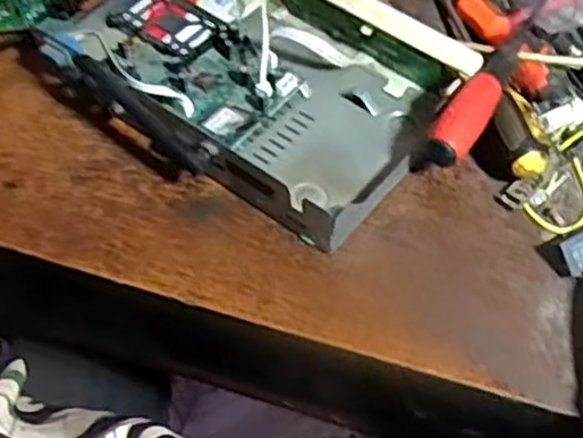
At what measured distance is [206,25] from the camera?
1.629 ft

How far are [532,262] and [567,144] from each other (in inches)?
3.29

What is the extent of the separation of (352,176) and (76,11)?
201 mm

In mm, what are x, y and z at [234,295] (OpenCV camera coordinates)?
(-29, 40, 403)

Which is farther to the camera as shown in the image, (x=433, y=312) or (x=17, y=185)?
(x=17, y=185)

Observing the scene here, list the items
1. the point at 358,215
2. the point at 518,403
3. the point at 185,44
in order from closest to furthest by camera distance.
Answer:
1. the point at 518,403
2. the point at 358,215
3. the point at 185,44

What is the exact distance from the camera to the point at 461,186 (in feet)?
1.458

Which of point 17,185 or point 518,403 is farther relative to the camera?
point 17,185

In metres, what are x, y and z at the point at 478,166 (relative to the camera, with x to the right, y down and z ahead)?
(0.107, -0.030, 0.448)

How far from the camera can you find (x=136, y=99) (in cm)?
43.6

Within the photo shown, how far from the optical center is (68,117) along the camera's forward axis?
1.555 ft

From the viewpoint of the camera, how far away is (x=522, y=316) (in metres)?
0.395

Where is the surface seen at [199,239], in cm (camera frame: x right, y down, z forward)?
(-4.9, 1.2, 42.5)

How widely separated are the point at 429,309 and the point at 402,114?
0.135 metres

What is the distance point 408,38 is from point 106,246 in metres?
0.211

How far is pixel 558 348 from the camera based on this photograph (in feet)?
1.259

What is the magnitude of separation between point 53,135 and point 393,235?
0.667 ft

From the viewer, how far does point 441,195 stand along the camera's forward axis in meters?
0.442

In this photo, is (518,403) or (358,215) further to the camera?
(358,215)

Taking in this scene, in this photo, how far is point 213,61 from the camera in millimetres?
485

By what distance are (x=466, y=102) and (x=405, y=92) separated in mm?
64

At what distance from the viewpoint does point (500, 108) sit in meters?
0.433

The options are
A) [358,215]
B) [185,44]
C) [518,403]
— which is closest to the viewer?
[518,403]
